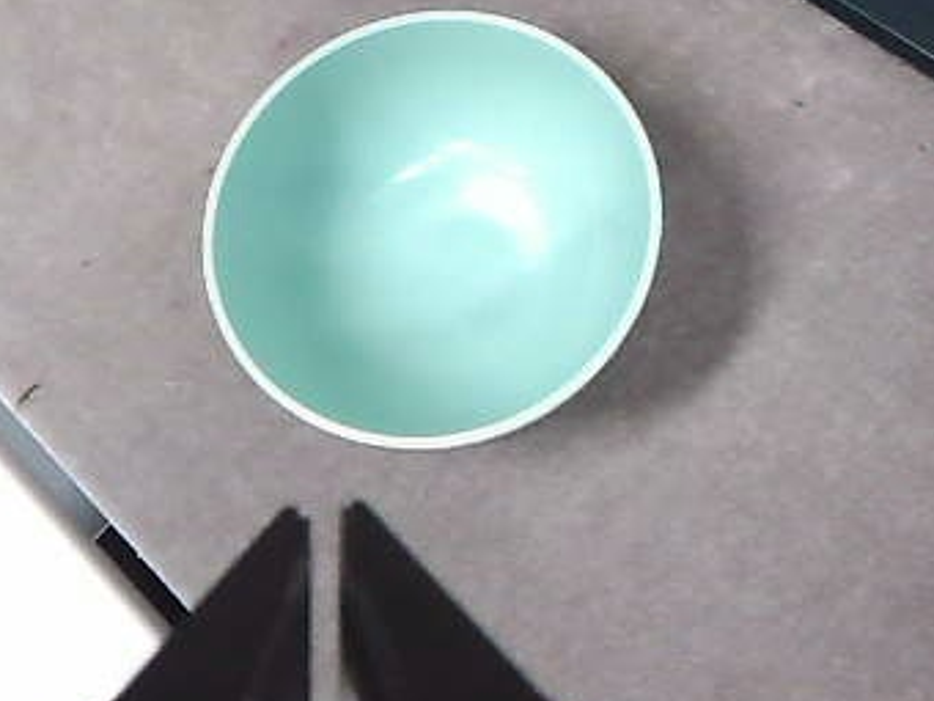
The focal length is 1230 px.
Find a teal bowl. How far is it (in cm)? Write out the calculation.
Pixel: (435, 210)
Opposite edges: (432, 12), (432, 446)
Size in pixels = 446 - 12 = 434 px
Physical size ≈ 12.0 cm
Depth = focal length * physical size / size in pixels = 1230 * 12.0 / 434 = 34.0 cm
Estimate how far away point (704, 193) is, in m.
0.36
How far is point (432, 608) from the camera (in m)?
0.10
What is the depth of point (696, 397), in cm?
34.1
